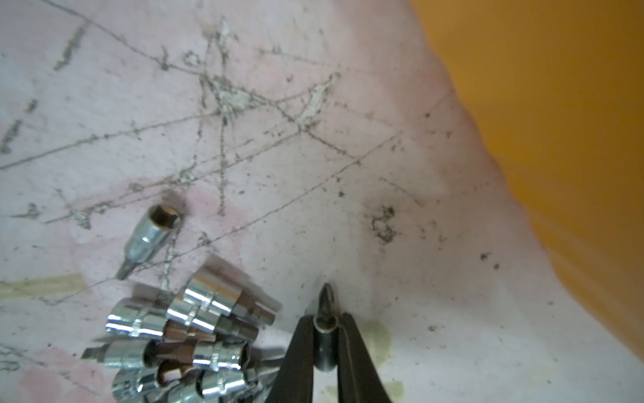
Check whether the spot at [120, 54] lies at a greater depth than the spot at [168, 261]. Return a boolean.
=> false
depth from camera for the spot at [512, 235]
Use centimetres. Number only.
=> 8.3
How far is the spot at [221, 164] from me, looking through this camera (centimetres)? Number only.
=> 7.9
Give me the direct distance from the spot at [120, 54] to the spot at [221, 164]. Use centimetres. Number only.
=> 4.1
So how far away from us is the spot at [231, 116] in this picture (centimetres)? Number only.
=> 7.4
